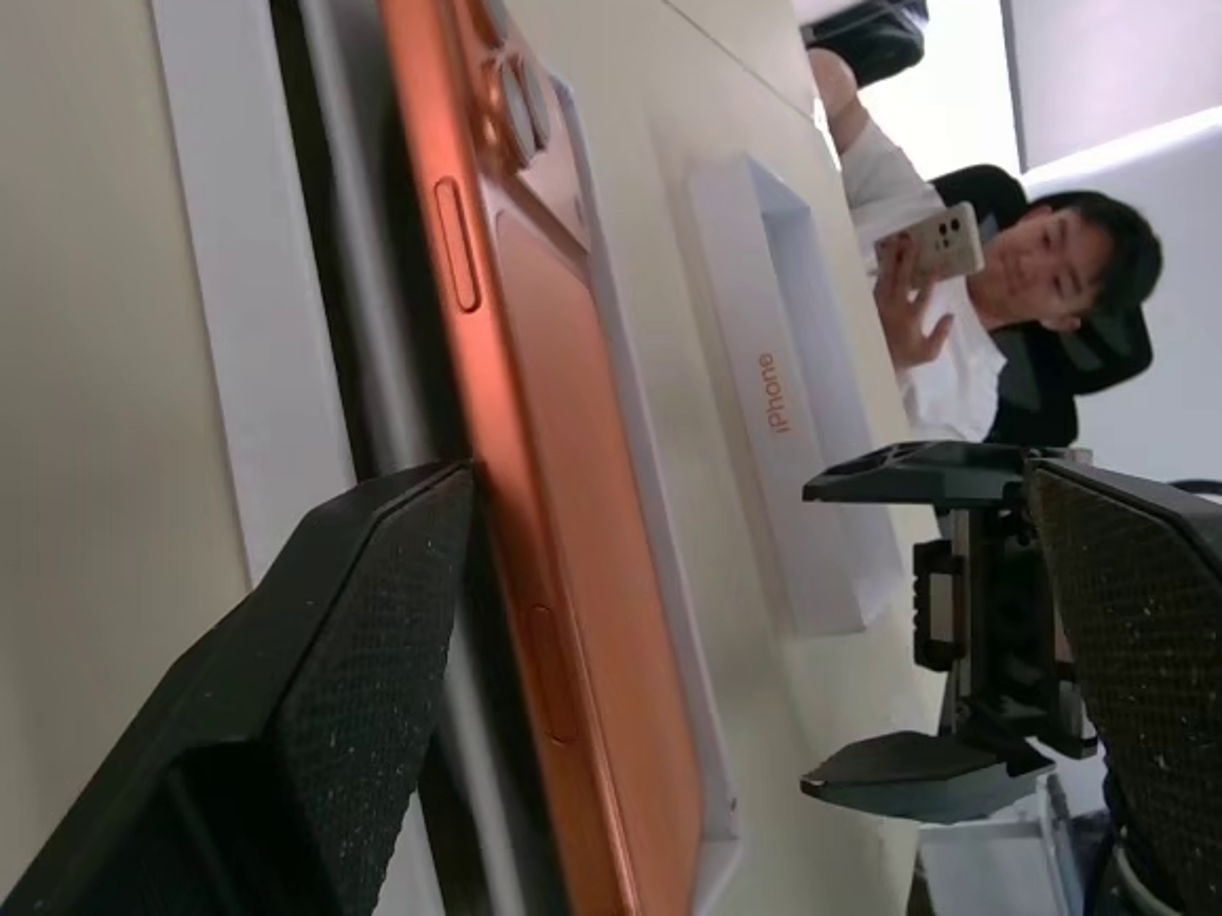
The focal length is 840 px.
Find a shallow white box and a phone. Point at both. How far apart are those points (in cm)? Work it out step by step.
Shallow white box: at (841, 566), depth ≈ 32.3 cm
Phone: at (486, 125), depth ≈ 11.3 cm
Gap in the image plane ≈ 13.3 cm
Depth gap = 32.3 − 11.3 = 21.0 cm
Distance = √(gap in the image plane² + depth gap²) = √(13.3² + 21.0²) = 24.9 cm
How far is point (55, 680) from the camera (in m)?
0.085
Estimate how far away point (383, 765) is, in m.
0.071
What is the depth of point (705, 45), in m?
0.397
